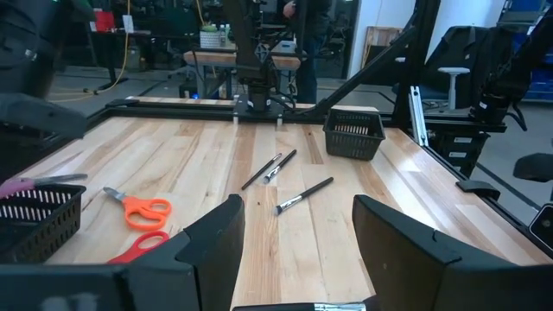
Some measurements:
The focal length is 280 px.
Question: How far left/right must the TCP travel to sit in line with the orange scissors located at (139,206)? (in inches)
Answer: 7.6 in left, approximately.

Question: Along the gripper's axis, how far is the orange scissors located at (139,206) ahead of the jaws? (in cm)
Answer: Estimated 22.6 cm.

